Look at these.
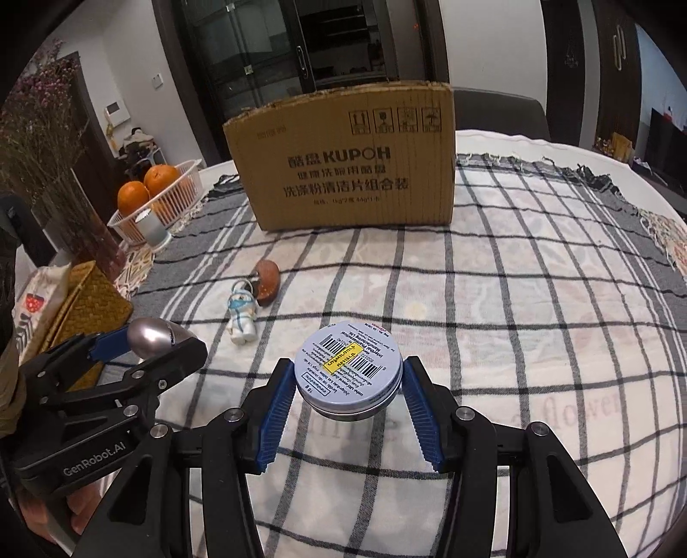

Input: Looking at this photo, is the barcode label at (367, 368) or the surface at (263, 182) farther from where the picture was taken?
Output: surface at (263, 182)
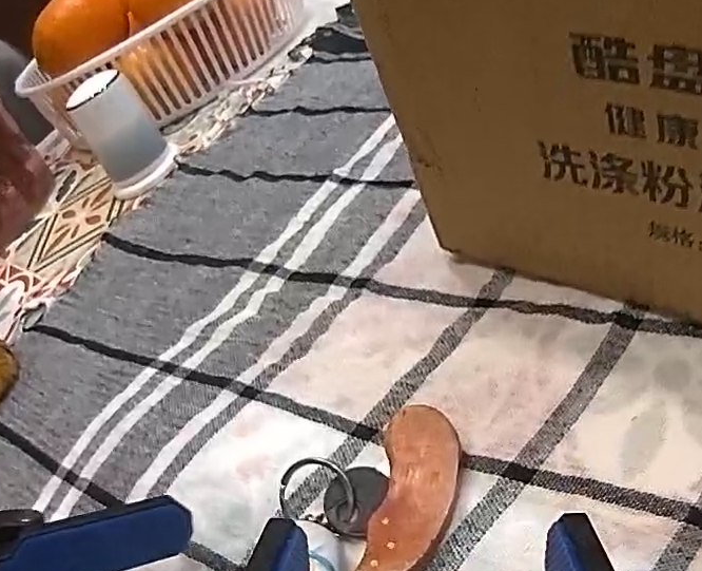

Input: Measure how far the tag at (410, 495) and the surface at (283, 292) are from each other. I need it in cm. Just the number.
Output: 11.6
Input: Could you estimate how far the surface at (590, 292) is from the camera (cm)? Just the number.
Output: 19.9
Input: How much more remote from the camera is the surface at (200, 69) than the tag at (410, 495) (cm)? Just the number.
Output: 26.0
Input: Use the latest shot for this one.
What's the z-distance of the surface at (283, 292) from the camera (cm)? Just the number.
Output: 26.0
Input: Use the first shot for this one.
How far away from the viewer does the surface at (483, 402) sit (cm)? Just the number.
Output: 15.3
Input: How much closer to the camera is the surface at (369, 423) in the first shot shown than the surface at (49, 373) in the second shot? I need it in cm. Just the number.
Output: 13.2
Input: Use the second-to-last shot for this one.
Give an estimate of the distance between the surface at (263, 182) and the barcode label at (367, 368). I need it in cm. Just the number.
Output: 23.7
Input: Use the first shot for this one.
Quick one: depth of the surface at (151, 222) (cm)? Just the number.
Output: 34.9
